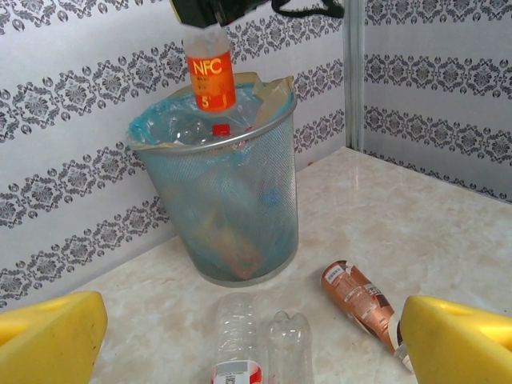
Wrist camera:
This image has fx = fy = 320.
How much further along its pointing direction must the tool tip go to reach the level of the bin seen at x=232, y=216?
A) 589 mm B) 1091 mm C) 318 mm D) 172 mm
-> C)
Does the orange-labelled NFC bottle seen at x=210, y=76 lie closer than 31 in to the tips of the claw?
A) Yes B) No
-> A)
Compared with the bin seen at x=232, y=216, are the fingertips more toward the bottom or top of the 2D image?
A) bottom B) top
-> A)
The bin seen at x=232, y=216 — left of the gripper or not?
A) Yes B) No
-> A)
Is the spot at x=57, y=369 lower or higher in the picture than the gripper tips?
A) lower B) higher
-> A)
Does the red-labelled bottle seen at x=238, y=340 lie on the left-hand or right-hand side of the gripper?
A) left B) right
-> A)
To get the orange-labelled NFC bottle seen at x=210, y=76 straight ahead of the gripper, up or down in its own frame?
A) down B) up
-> B)
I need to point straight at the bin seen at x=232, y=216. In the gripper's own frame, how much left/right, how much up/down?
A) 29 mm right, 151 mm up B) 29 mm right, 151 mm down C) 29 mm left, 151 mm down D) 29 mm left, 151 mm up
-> C)
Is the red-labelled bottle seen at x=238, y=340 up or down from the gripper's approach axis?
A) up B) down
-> B)
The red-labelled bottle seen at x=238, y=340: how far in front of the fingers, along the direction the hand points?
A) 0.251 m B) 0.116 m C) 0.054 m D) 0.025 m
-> A)
